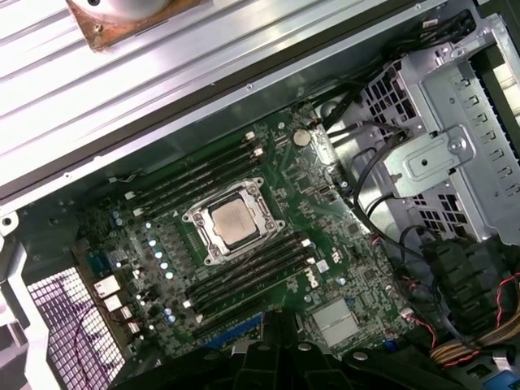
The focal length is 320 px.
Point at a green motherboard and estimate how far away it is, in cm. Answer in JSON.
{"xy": [240, 231], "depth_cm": 36.8}
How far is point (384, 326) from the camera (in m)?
0.386
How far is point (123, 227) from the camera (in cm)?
36.7
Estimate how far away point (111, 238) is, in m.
0.366
